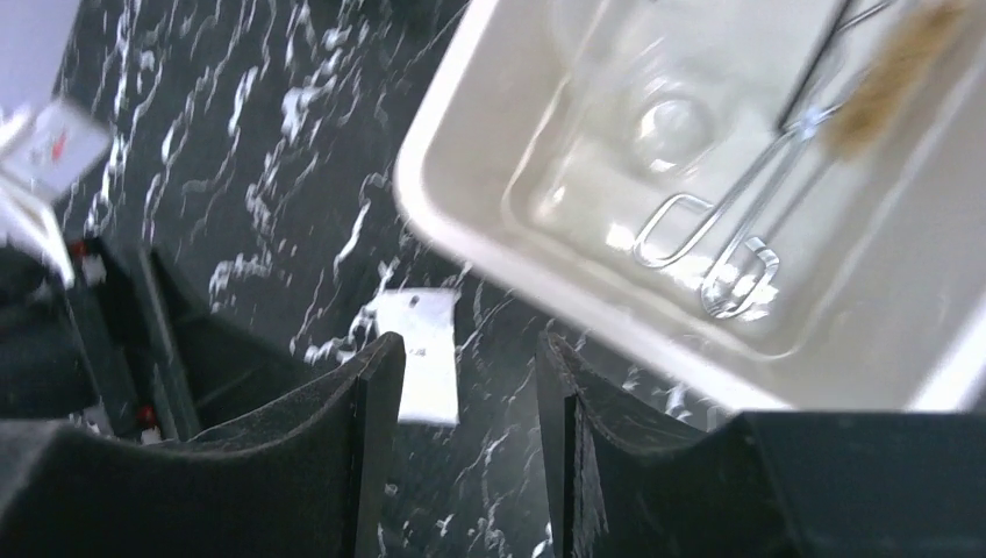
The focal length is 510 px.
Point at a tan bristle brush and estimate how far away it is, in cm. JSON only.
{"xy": [919, 41], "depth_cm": 26.5}
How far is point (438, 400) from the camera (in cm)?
35.7
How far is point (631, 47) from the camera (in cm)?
31.6
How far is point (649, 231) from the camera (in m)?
0.315
